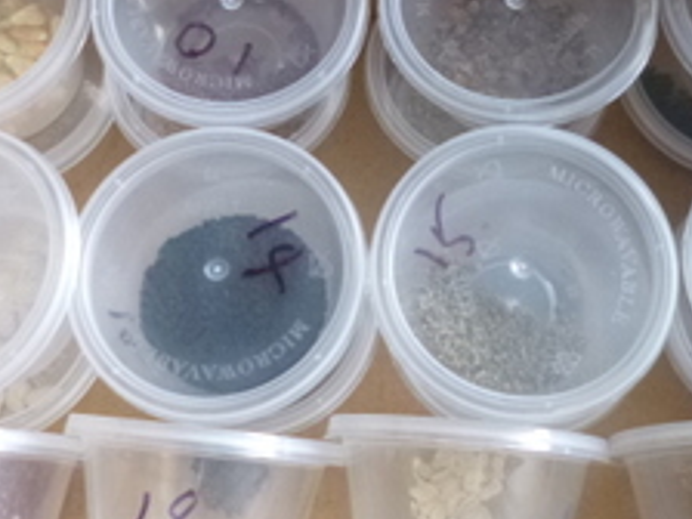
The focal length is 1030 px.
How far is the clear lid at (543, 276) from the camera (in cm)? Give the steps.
Endpoints: (372, 276), (678, 276)
True span ≈ 8.1 cm
Span in the image = 678 − 372 = 306 px
Distance from the camera = focal length × true span / span in the image = 1030 × 8.1 / 306 = 27.3 cm
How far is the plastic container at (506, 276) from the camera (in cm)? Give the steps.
Endpoints: (371, 276), (678, 276)
True span ≈ 8.1 cm
Span in the image = 678 − 371 = 307 px
Distance from the camera = focal length × true span / span in the image = 1030 × 8.1 / 307 = 27.2 cm
